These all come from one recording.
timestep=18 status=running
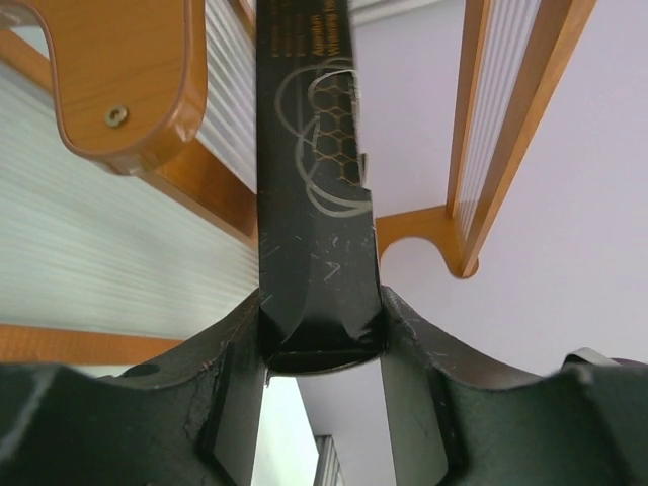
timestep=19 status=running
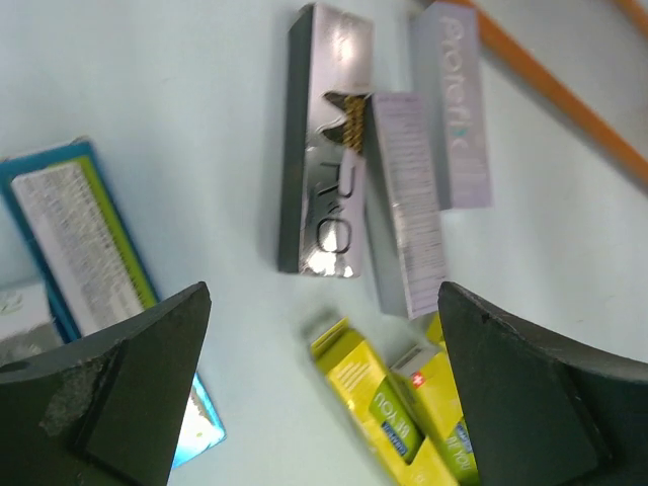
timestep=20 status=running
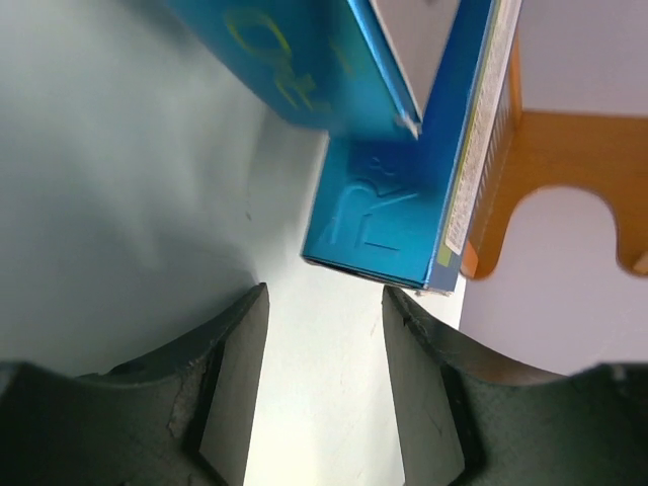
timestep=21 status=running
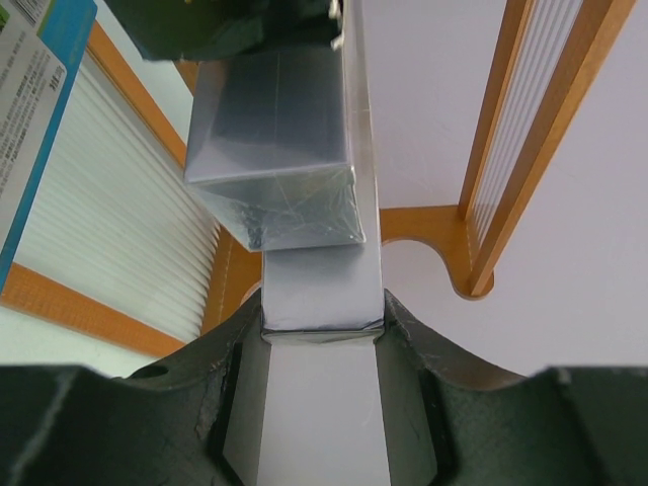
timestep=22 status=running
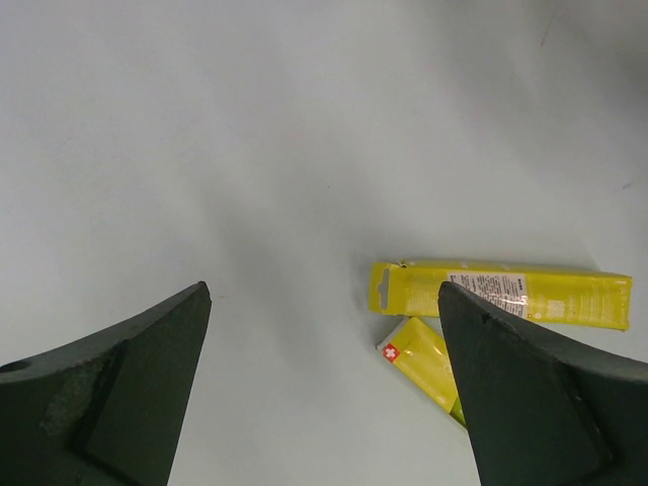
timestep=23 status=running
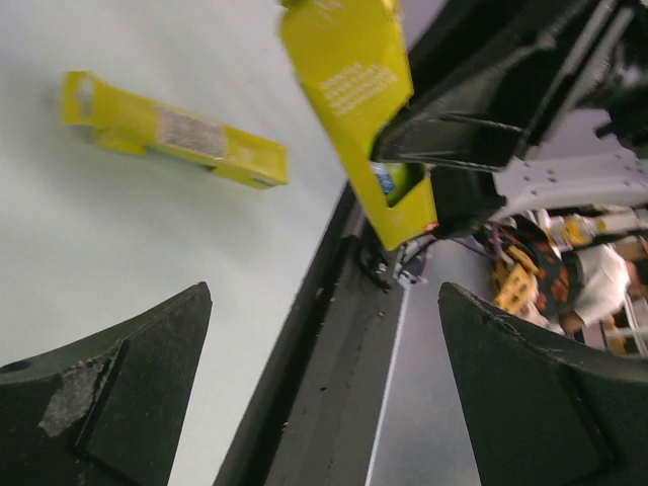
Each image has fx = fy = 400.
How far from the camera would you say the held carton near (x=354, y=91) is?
about 5.6 in

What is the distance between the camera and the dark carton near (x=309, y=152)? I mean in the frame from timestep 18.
about 4.9 in

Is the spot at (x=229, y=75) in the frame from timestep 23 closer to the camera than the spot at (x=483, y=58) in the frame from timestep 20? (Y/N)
N

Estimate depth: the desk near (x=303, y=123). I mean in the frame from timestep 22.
about 12.6 in

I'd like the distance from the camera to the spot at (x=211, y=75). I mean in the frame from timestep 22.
about 12.8 in

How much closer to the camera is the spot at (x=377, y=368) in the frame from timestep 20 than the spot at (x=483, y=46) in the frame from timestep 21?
6.3 in

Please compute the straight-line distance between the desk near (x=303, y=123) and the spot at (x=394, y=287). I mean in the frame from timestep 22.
about 5.9 in

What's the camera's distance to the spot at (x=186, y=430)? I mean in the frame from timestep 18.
about 2.4 in

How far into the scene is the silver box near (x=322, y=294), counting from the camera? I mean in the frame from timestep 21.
about 4.8 in

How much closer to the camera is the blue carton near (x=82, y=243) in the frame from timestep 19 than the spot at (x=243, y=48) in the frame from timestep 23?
8.3 in

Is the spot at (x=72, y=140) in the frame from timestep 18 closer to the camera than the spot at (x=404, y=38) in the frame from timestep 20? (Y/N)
N

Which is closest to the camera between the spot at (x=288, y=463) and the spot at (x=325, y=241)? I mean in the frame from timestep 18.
the spot at (x=325, y=241)

